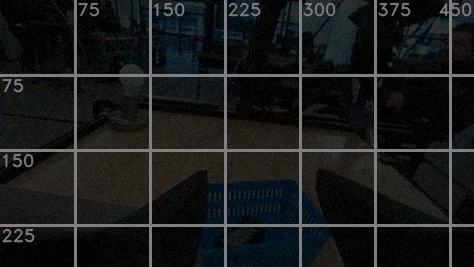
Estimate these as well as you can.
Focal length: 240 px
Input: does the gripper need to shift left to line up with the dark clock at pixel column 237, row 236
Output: yes
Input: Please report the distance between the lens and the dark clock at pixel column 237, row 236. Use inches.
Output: The depth is 11.8 inches.
